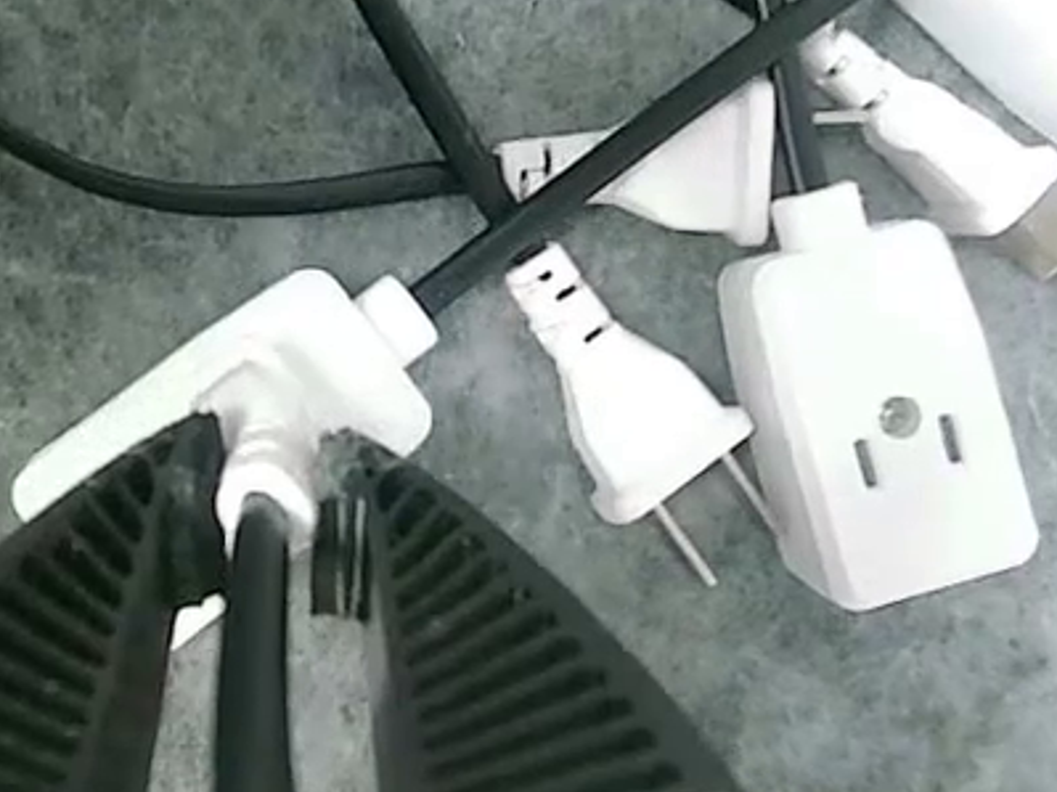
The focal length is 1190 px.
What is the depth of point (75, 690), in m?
0.089
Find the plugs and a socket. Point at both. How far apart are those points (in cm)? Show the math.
Plugs: at (634, 406), depth ≈ 16.9 cm
Socket: at (875, 390), depth ≈ 16.5 cm
Difference in the image plane ≈ 3.2 cm
Depth difference = 16.9 − 16.5 = 0.4 cm
Distance = √(difference in the image plane² + depth difference²) = √(3.2² + 0.4²) = 3.2 cm
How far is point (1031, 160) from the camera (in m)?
0.167
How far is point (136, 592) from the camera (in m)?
0.099
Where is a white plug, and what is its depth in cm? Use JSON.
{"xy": [266, 462], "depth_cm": 12.1}
